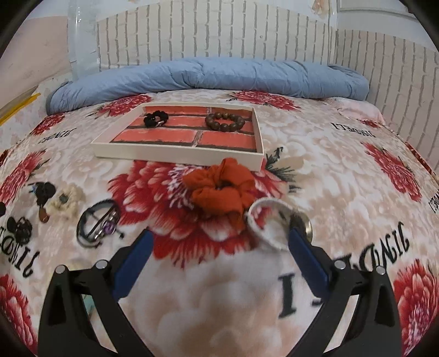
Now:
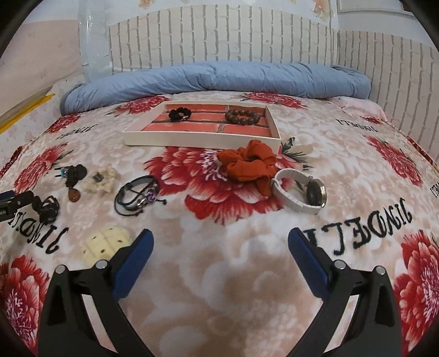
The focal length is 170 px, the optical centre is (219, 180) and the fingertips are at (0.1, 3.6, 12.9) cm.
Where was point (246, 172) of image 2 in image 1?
[212, 205]
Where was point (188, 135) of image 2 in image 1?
[156, 149]
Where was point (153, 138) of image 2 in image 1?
[121, 151]
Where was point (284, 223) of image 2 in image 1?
[256, 267]
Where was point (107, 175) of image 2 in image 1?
[70, 198]
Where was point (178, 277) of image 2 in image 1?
[134, 322]
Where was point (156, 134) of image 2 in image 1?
[123, 147]
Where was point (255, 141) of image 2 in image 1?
[230, 160]
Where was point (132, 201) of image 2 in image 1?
[91, 231]
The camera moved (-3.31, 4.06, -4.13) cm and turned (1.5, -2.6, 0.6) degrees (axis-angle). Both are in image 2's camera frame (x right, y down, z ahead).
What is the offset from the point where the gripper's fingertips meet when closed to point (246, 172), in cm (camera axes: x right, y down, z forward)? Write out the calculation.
Match in image 1: (212, 205)
Lens distortion: small
Without the rotation = (212, 205) rotated by (-1.5, 2.6, -0.6) degrees = (220, 210)
Disparity in y = 210 - 172 = 38 px
Pixels from centre = 210 - 180 = 30 px
Depth = (focal length × move down - pixels from centre × move ahead) / disparity = (170 × 4.06 - 30 × (-4.13)) / 38 = (690.2 - (-123.9)) / 38 = 814.1 / 38 = 21.4 cm
Right of the camera = (x - centre x) × depth / focal length = (246 - 219) × 21.4 / 170 = 3.4 cm
Down from the camera = (y - centre y) × depth / focal length = (172 - 180) × 21.4 / 170 = -1.0 cm
Offset = (right, down, depth) - fingertips = (3.4, -1.0, 21.4) - (0.1, 3.6, 12.9) = (3.3, -4.6, 8.5) cm
Between the fingers? no
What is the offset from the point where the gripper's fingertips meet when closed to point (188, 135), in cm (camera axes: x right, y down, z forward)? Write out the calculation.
Match in image 1: (156, 149)
Lens distortion: too large to triangulate
Depth by eye ≈ 30.2 cm
Right of the camera ≈ -5.7 cm
Down from the camera ≈ -8.2 cm
Offset = (right, down, depth) - fingertips = (-5.7, -8.2, 30.2) - (0.1, 3.6, 12.9) = (-5.8, -11.8, 17.3) cm
Between the fingers? no
